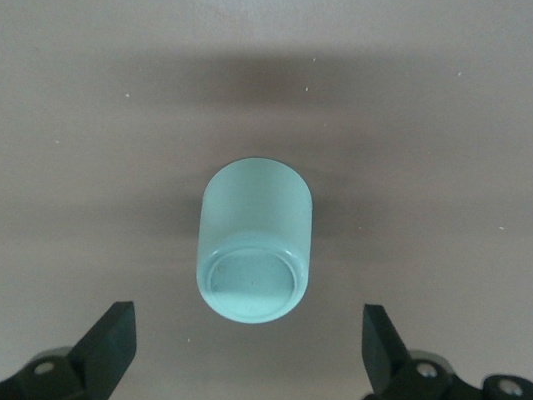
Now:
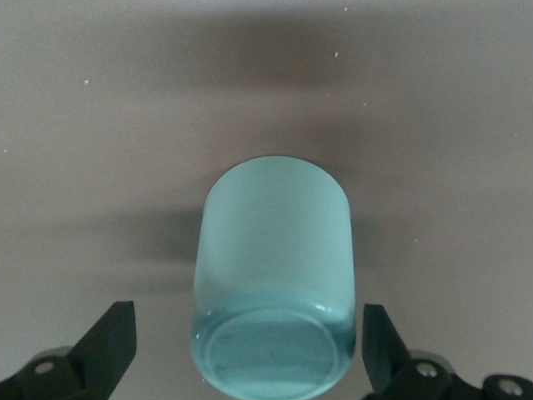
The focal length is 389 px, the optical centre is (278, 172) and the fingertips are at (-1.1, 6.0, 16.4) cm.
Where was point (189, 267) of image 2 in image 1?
[190, 241]
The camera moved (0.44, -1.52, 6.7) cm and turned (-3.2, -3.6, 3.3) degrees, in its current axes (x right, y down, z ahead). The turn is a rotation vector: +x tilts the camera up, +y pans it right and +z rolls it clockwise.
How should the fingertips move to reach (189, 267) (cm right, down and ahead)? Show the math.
In image 1: (190, 241)
Lens distortion: small
Without the rotation = (190, 241) rotated by (3.2, 3.6, -3.3) degrees = (219, 222)
Shift in y = 222 − 267 = -45 px
Pixels from centre = 222 − 172 = 50 px
Depth = (focal length × move down − pixels from centre × move ahead) ÷ shift = (389 × (-1.52) − 50 × 6.7) ÷ (-45) = (-591.28 − 335) ÷ (-45) = -926.28 ÷ (-45) = 20.6 cm
Right of the camera = (x − centre x) × depth ÷ focal length = (189 − 278) × 20.6 ÷ 389 = -4.7 cm
Down from the camera = (y − centre y) × depth ÷ focal length = (267 − 172) × 20.6 ÷ 389 = 5.0 cm
Offset = (right, down, depth) − fingertips = (-4.7, 5.0, 20.6) − (-1.1, 6.0, 16.4) = (-3.6, -1.0, 4.2) cm
Would the fingertips close on that exact spot? no
